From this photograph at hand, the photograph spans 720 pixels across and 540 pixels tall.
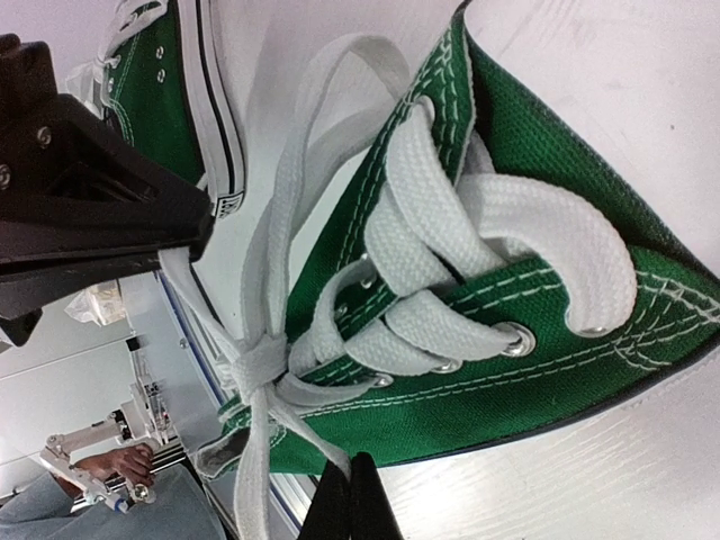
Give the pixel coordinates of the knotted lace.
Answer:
[254, 366]

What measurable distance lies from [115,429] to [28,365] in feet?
2.980

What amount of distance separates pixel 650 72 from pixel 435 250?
45 millimetres

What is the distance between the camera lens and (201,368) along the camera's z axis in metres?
0.339

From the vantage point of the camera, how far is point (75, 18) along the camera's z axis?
0.375 m

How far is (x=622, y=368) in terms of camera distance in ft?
0.191

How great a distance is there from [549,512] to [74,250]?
0.573ft

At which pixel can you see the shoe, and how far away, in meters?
(541, 338), 0.064 meters

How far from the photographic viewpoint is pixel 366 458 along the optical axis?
3.24 inches

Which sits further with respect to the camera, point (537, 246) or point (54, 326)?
point (54, 326)

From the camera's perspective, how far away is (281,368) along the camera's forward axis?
0.302 ft

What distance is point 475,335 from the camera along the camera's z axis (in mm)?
65

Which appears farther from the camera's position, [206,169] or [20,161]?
[206,169]

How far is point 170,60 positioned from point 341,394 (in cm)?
21.4

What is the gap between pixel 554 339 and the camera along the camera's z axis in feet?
0.205

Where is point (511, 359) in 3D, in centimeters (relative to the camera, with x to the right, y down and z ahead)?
(3.2, 1.8, 7.1)

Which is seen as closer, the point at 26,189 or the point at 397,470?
the point at 26,189

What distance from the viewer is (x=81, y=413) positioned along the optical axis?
147.8cm

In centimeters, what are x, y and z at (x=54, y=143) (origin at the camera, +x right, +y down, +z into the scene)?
(-9.7, -4.1, 9.6)
